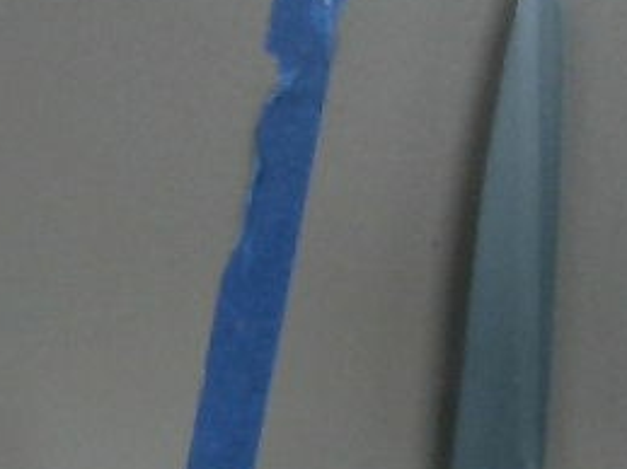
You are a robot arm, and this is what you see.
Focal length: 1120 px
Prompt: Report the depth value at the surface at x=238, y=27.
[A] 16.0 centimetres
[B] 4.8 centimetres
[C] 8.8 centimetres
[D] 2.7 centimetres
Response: [A]

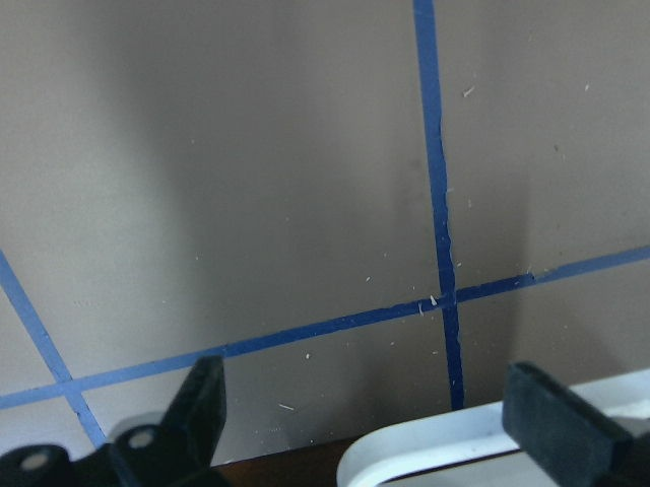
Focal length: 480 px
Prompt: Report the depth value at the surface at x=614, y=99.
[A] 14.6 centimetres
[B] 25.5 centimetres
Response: [B]

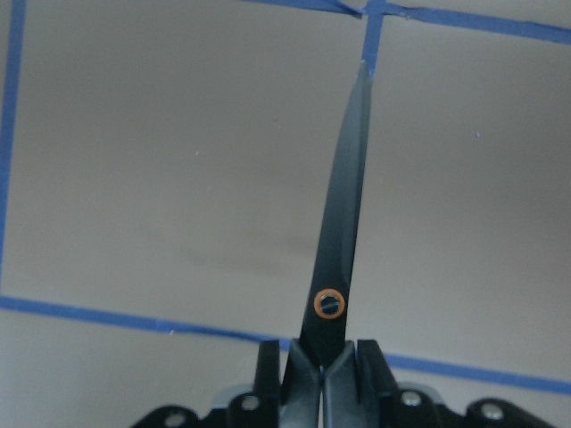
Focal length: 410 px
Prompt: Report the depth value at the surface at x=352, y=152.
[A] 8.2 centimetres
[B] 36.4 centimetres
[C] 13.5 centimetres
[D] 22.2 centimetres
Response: [C]

